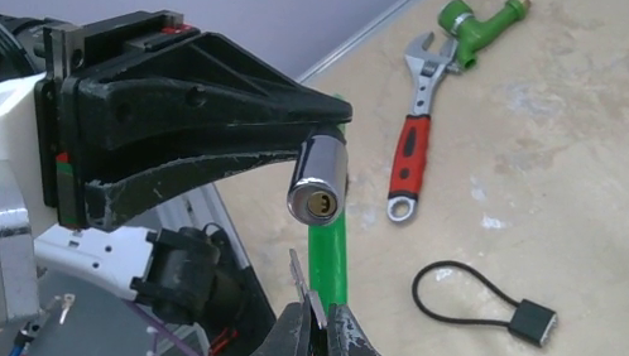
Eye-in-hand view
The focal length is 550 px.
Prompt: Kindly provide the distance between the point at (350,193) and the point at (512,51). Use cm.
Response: 24.8 centimeters

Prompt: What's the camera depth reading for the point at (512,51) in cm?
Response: 63.7 centimeters

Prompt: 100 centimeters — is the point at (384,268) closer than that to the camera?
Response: yes

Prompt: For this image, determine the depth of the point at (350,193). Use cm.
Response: 64.1 centimeters

